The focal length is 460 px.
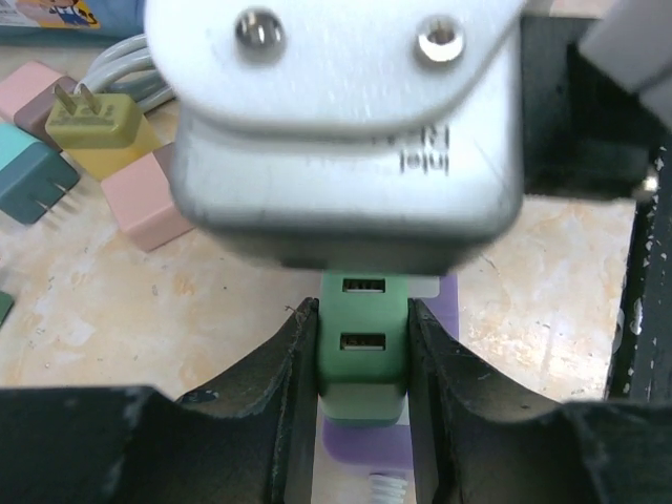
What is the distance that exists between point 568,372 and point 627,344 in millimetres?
32

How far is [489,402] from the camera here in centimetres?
6.8

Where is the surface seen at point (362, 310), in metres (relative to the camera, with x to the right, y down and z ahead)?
(0.008, 0.016, 0.127)

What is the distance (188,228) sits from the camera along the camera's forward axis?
0.809ft

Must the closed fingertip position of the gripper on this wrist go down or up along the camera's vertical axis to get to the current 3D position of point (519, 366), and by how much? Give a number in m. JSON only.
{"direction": "down", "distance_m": 0.034}

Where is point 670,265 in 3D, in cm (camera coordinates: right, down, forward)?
(16.7, 0.7, 21.4)

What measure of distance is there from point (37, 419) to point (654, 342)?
23.9cm

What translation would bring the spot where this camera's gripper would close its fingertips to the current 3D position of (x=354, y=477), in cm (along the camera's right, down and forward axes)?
(-0.2, 7.6, 4.2)

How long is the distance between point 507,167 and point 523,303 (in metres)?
0.185

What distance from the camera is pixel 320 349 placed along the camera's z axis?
0.393 ft

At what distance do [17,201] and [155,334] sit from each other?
10.6 centimetres

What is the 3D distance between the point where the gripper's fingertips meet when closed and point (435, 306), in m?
0.044

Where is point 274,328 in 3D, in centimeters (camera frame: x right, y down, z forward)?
(-3.0, 3.7, 22.3)

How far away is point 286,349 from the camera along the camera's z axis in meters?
0.101

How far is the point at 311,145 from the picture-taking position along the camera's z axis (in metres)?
0.051

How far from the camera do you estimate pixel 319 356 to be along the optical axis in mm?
110

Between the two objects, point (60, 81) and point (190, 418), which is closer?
point (190, 418)

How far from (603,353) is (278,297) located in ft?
0.515

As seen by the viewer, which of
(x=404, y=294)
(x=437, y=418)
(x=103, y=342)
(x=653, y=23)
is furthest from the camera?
(x=103, y=342)

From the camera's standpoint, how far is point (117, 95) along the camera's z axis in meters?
0.239

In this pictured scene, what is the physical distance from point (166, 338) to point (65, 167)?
118 millimetres

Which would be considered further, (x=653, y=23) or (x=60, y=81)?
(x=60, y=81)

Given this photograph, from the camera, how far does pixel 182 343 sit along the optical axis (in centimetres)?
22.4

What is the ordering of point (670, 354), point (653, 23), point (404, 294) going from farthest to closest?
point (670, 354) → point (404, 294) → point (653, 23)

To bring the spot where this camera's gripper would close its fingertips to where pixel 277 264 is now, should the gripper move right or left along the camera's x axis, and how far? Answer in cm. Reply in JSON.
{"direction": "left", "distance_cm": 1.8}

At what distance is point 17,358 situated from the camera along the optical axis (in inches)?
9.01

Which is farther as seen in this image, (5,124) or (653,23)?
(5,124)
